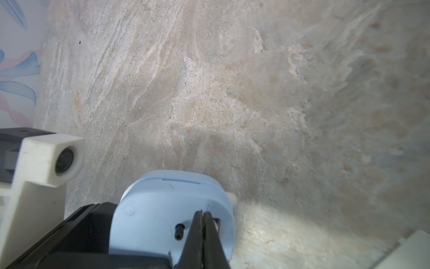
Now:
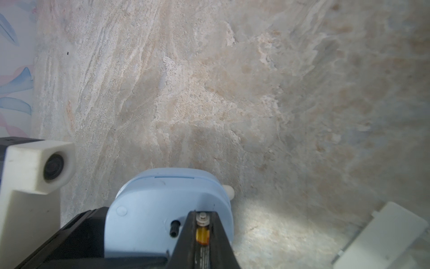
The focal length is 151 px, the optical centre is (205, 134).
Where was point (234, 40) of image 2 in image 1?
[262, 48]
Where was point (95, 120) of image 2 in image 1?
[105, 114]
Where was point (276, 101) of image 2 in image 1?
[303, 114]
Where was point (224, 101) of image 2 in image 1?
[246, 109]
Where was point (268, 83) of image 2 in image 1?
[296, 96]
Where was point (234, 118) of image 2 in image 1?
[257, 128]
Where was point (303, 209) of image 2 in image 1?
[324, 227]
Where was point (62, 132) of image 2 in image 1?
[68, 122]
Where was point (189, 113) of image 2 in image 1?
[208, 118]
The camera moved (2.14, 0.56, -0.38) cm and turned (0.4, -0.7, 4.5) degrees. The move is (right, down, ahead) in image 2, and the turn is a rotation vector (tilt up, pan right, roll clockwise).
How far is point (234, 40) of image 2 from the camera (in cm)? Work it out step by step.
Match in image 1: (262, 48)
Lens distortion: small, but non-square pixels can throw off triangulation
Depth by eye ≈ 14.6 cm
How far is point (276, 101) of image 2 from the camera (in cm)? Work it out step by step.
Match in image 1: (303, 114)
Lens distortion: small
Without the rotation = (303, 114) rotated by (-0.4, 0.7, -4.5) degrees = (304, 107)
Disparity in x = 304 - 276 = 28 px
Pixels from centre = 304 - 205 = 99 px
Depth = (focal length * move right - pixels from centre * move ahead) / disparity = (151 * 2.14 - 99 * (-0.38)) / 28 = (323.14 - (-37.62)) / 28 = 360.76 / 28 = 12.9 cm
